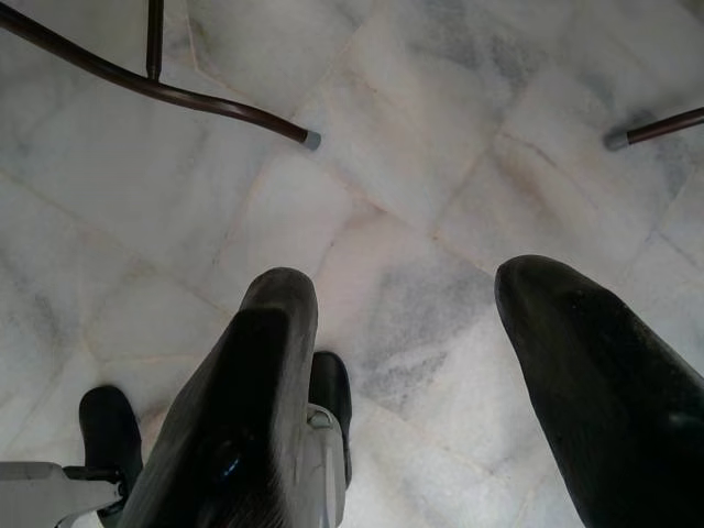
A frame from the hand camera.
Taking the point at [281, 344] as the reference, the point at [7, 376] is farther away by 56.5 cm.
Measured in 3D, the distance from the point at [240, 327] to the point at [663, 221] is 77.7 cm.
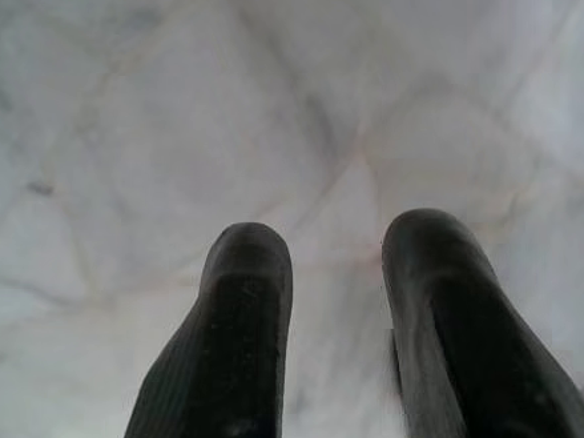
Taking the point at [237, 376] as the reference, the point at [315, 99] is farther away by 62.6 cm.
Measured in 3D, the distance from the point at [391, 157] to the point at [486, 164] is 11.8 cm.
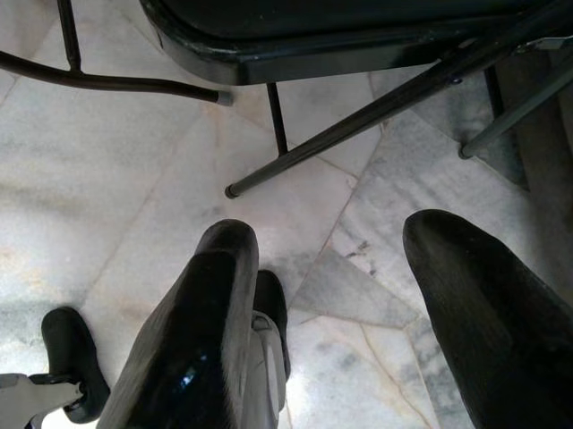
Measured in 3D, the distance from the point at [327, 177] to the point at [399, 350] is 33.1 cm.
